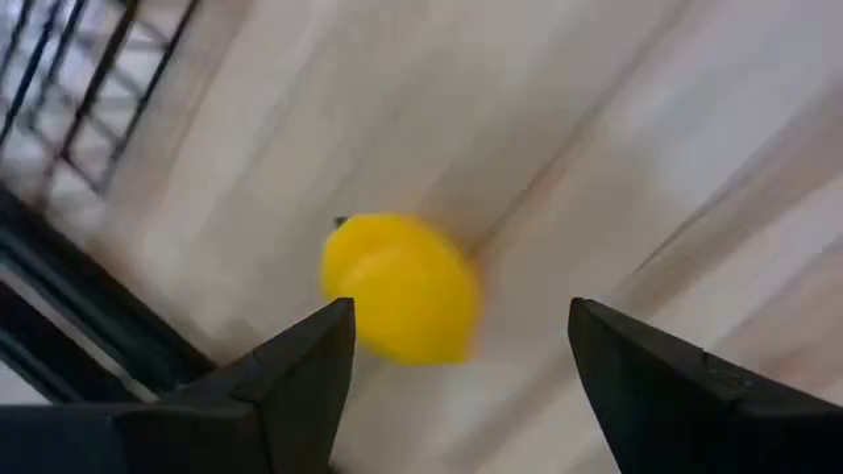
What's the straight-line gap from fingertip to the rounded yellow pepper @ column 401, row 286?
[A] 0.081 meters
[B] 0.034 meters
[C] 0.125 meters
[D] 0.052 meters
D
